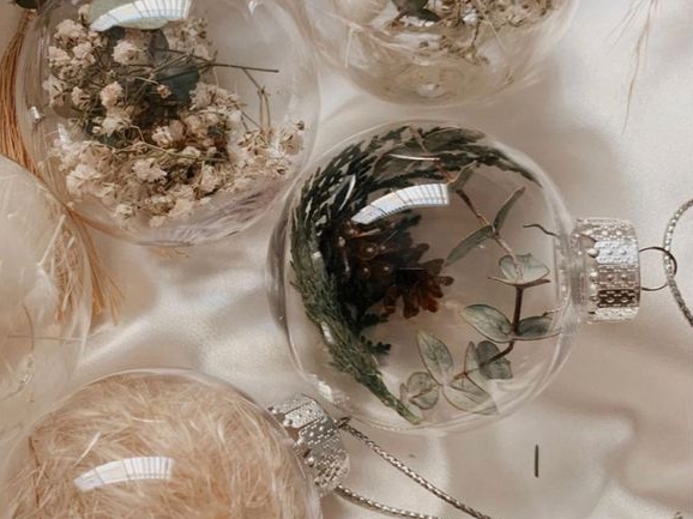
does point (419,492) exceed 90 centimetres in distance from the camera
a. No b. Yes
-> a
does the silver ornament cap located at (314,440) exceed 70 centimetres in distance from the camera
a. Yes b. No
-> b
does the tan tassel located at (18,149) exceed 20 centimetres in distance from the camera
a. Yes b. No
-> a
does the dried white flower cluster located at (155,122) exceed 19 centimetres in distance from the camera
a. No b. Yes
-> b
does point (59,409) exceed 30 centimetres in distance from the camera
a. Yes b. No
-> a
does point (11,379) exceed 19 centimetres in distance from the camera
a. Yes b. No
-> a
